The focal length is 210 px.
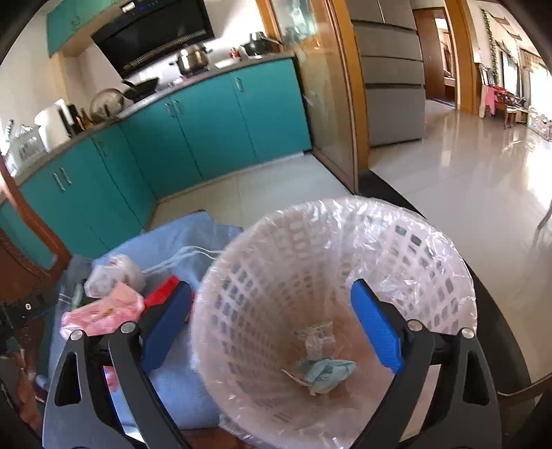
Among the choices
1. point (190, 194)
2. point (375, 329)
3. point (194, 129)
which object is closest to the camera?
point (375, 329)

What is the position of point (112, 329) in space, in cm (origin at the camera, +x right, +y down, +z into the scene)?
(-17.4, 11.4, 16.0)

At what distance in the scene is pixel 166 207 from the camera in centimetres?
144.7

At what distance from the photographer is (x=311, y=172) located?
1.352 m

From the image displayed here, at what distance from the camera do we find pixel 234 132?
1.345 metres

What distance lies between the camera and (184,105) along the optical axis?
115.1 centimetres

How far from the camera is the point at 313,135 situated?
4.690ft

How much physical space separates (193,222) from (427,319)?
40.5cm

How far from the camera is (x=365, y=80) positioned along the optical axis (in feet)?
3.554

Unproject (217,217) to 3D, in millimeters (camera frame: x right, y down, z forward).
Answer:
(-324, -44, 1208)

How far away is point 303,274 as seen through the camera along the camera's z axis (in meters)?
0.309

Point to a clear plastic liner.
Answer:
[414, 249]

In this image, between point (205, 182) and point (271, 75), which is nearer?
point (271, 75)

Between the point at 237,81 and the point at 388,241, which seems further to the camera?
the point at 237,81

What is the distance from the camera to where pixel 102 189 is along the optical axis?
87.0cm

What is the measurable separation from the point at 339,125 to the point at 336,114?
5.8 centimetres

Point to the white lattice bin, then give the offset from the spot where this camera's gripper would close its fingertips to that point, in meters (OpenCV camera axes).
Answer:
(262, 276), offset (-0.016, 0.031, 0.142)

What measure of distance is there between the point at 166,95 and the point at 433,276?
1544 mm

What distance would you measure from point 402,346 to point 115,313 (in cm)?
26.3
